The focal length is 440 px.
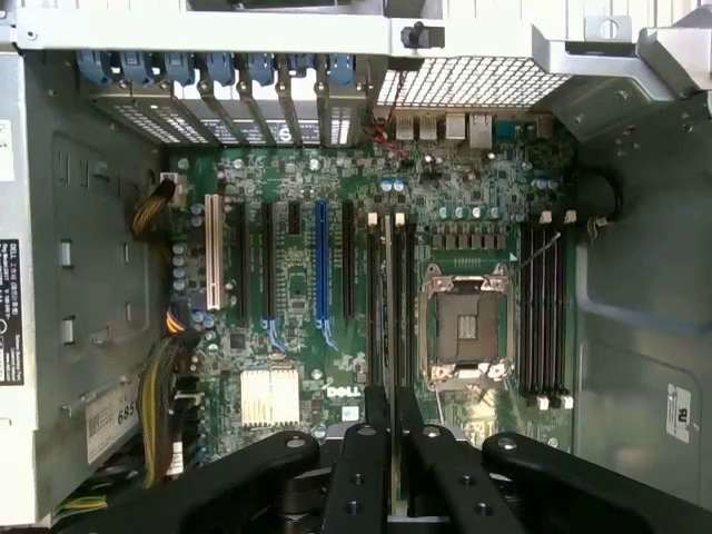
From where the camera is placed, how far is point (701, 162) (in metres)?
0.236

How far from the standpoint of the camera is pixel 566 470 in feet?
0.292

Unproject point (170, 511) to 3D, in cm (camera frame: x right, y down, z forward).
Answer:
(-3.2, 4.2, 7.5)

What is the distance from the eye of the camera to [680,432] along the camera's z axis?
0.258m

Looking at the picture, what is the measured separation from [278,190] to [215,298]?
9.6 centimetres

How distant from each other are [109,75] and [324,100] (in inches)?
4.23

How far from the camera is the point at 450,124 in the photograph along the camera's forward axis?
31.6 cm

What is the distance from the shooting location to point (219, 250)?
33.1 cm

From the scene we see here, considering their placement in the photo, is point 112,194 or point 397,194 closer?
point 112,194

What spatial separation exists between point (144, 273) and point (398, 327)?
191mm

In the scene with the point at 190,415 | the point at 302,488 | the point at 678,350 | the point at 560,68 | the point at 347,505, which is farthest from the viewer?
the point at 190,415

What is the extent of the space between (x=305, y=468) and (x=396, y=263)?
0.252 metres

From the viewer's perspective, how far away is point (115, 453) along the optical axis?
27.7 cm

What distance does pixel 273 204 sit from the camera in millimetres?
339

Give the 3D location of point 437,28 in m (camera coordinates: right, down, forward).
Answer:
(0.037, -0.108, 0.193)

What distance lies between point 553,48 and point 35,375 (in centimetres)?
28.7

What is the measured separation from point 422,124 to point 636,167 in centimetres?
14.8

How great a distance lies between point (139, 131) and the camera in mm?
291

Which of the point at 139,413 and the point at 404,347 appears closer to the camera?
the point at 139,413

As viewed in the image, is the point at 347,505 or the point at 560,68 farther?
the point at 560,68

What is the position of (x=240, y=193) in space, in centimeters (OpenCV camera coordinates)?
(-8.8, -6.1, 33.8)

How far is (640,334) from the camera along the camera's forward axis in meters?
0.289

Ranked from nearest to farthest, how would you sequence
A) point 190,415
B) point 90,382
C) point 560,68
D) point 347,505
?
point 347,505, point 560,68, point 90,382, point 190,415
